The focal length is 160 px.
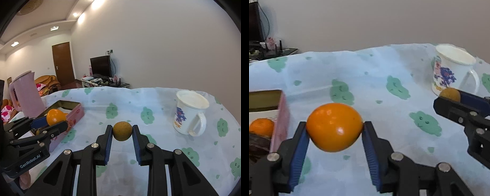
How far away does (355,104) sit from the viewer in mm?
301

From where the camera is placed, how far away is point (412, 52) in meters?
0.402

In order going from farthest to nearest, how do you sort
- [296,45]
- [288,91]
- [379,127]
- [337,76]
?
[296,45], [337,76], [288,91], [379,127]

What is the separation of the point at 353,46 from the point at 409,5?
59.3cm

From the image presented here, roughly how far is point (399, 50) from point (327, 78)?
193mm

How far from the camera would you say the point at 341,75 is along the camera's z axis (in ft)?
1.069

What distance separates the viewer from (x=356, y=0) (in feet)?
3.654

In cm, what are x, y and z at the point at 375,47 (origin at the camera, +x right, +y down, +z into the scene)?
(1.8, -12.1, 38.4)

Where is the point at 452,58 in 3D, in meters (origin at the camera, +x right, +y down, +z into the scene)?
(0.165, -0.071, 0.280)

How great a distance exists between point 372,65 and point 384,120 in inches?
5.24

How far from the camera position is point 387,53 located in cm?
37.5

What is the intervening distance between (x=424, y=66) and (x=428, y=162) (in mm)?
258

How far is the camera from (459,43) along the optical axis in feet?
3.789

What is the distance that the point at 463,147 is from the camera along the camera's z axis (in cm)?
23.0

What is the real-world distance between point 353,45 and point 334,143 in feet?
4.372

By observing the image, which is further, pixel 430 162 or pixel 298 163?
pixel 430 162

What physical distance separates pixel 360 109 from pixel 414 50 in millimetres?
230

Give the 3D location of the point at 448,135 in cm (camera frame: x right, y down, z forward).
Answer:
(13.9, 6.4, 25.3)

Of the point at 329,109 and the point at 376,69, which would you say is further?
the point at 376,69

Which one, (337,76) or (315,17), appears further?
(315,17)

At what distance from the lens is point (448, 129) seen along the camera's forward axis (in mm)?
265

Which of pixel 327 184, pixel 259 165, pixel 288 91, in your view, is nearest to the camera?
pixel 259 165

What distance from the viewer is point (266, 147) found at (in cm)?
14.6
